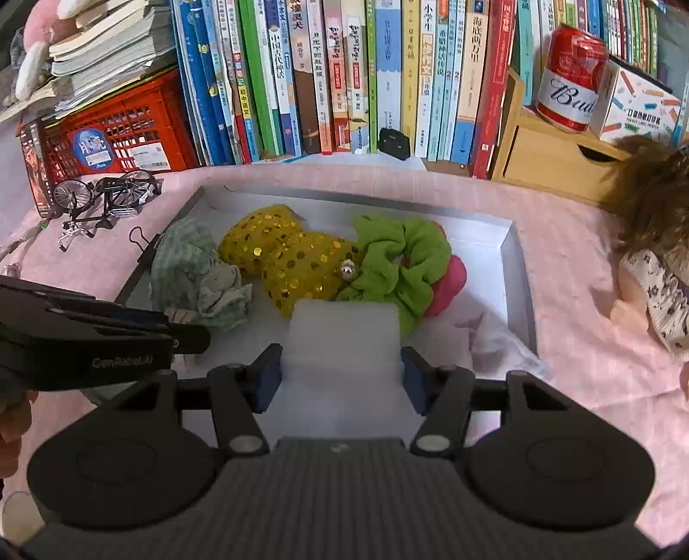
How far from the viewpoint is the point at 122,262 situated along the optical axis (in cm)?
27.5

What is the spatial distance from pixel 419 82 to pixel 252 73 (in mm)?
184

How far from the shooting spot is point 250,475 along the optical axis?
0.046m

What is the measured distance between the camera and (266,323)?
222 millimetres

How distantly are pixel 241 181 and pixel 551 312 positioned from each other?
0.340m

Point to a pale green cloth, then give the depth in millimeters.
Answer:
(190, 267), 205 millimeters

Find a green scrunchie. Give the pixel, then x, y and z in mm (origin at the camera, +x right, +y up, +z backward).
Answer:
(396,263), at (36, 8, -208)

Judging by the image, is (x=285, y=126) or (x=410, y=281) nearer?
(x=410, y=281)

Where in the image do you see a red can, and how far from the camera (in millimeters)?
(569,82), 209 millimeters

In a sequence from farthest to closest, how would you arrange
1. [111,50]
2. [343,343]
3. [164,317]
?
[111,50] → [164,317] → [343,343]

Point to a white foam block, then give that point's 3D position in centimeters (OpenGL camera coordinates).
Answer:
(345,340), at (0.2, -2.9, -14.0)

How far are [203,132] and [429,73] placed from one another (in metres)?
0.273

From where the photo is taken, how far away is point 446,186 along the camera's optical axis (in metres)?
0.324

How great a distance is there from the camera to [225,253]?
0.238 metres

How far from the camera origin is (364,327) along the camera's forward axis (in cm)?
14.8

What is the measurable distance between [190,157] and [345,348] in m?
0.347

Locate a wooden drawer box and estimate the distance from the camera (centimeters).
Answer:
(556,160), 28.4 centimeters

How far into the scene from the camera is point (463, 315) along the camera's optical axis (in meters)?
0.222

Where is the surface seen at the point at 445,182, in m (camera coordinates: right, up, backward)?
(0.114, 0.102, -0.330)

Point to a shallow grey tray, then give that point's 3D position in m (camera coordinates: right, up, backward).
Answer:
(513, 259), at (0.137, 0.013, -0.230)

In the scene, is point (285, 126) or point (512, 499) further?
point (285, 126)

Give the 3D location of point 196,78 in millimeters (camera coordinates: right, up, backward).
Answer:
(-163, 221, -284)

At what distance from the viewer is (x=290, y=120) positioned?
346 mm
